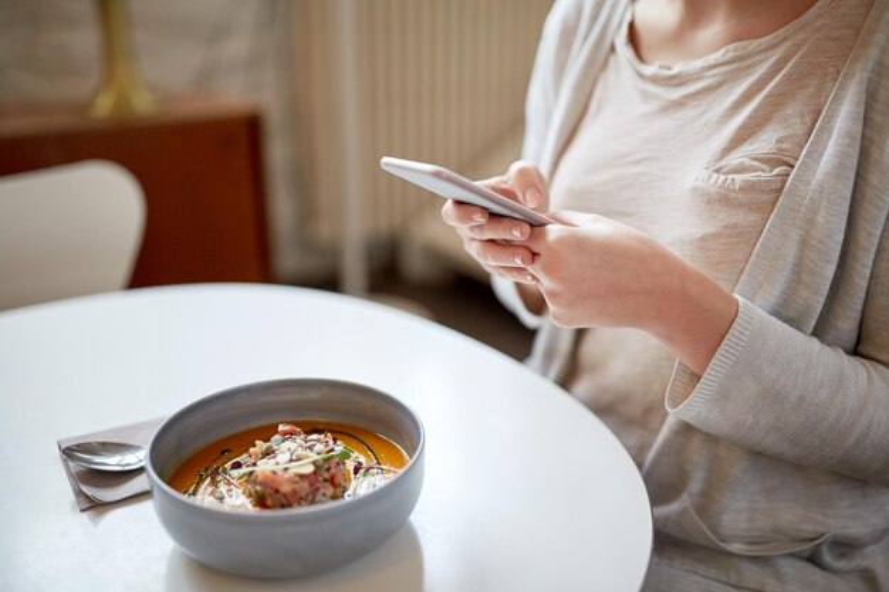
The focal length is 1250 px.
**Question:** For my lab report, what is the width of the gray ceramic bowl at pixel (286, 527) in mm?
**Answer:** Close to 161 millimeters.

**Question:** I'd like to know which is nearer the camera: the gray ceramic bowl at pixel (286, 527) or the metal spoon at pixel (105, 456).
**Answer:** The gray ceramic bowl is closest.

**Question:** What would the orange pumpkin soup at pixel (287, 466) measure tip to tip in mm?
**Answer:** Roughly 151 millimeters.

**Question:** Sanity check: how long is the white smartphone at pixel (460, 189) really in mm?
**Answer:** 120 millimeters end to end.

